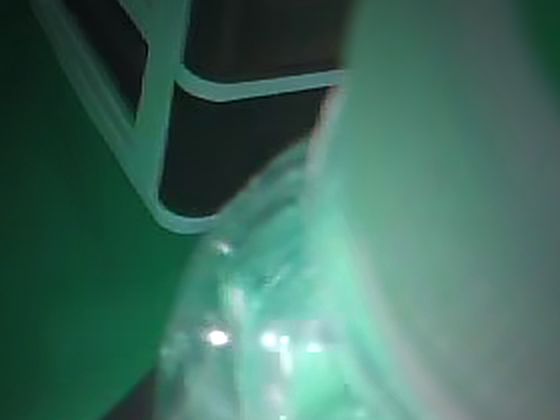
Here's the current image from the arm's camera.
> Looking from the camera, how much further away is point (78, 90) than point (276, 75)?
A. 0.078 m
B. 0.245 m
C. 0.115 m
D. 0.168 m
C.
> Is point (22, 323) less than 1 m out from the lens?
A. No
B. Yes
B.
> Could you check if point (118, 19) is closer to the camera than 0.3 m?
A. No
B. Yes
A.
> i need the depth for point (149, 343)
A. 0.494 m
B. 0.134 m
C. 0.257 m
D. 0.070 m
A.
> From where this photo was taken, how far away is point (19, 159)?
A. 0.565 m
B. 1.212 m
A.
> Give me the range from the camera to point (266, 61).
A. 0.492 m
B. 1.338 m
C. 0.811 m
A.
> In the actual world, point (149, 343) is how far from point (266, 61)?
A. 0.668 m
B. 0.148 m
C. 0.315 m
B.
